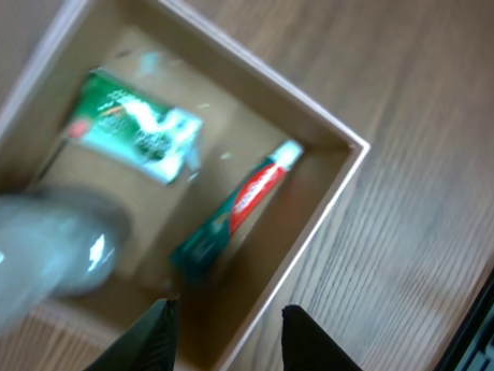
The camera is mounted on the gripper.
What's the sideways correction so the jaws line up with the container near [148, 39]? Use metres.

left by 0.063

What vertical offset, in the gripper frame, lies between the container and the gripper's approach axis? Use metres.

up by 0.061

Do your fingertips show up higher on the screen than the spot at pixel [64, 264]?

no

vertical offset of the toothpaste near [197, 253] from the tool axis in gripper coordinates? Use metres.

down by 0.108

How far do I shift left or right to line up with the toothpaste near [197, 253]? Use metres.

left by 0.026

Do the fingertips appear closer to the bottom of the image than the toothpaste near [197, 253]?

yes

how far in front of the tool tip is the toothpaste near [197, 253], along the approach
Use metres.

0.181

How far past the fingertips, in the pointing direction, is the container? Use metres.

0.236

